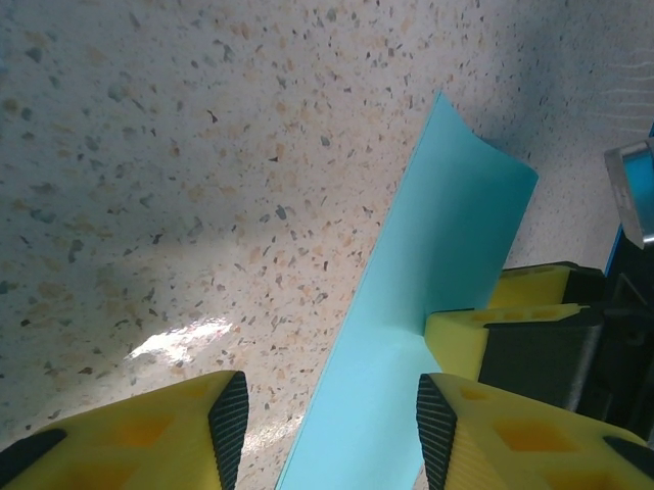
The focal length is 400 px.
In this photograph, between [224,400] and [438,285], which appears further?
[438,285]

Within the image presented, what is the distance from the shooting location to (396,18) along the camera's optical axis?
0.429 feet

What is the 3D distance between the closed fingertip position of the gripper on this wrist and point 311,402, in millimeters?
68

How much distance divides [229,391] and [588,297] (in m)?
0.192

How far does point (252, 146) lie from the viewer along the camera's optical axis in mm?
106

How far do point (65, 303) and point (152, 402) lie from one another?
0.031 m

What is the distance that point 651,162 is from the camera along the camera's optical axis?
14.6cm

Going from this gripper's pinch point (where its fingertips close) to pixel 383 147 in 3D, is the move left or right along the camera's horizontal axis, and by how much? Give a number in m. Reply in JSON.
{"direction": "right", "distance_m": 0.019}

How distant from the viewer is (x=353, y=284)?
0.153 m

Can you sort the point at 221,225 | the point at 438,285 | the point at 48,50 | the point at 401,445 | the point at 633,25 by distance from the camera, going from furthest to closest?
the point at 633,25 > the point at 401,445 > the point at 438,285 > the point at 221,225 > the point at 48,50

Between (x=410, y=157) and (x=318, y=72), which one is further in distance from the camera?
(x=410, y=157)

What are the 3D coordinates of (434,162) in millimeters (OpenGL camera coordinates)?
(46, 35, -170)

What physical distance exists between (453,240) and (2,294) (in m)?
0.172

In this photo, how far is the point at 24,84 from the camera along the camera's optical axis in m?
0.070

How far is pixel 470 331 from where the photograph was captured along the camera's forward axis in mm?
158

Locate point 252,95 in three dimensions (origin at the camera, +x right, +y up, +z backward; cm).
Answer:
(-1.9, 3.8, -10.2)

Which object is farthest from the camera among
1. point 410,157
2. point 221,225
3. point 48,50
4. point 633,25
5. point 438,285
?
point 633,25

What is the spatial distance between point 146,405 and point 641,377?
15.7 cm

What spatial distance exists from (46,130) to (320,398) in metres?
0.129

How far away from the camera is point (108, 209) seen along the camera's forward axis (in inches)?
3.36

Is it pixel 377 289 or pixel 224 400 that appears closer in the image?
pixel 224 400

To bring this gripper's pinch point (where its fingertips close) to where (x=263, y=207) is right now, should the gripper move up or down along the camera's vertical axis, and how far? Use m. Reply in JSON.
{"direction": "up", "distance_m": 0.045}

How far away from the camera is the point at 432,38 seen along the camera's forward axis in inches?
5.78

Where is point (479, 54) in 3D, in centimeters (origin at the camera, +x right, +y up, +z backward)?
(6.7, 8.3, -17.2)

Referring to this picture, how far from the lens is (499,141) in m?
0.208

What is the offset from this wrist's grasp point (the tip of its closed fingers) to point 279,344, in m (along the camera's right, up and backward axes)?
(-0.017, 0.001, -0.041)

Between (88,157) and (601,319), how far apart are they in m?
0.162
